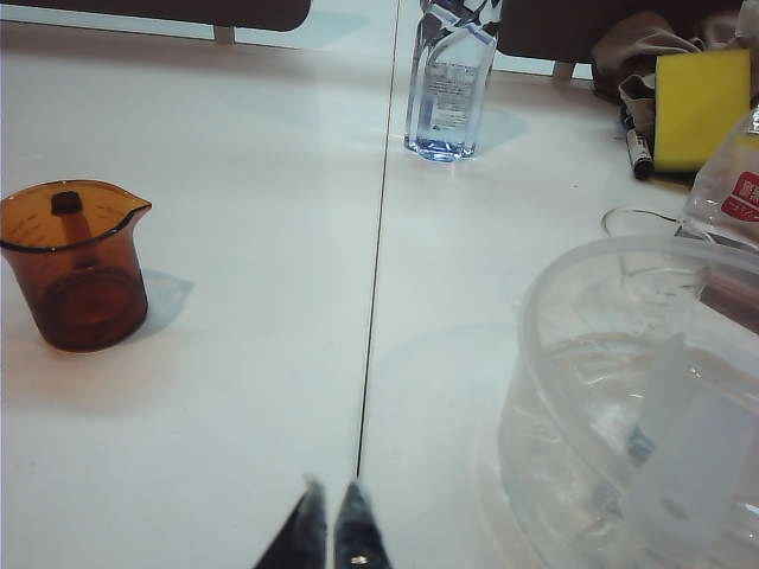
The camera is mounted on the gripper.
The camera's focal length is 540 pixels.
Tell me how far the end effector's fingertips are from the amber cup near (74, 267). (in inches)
It's 7.3 inches.
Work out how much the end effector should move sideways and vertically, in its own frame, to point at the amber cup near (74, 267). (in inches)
Move the gripper 4.9 inches to the left and 1.2 inches down.
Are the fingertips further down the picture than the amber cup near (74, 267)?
Yes.
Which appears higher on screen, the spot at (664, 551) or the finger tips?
In the image, the finger tips appear higher than the spot at (664, 551).
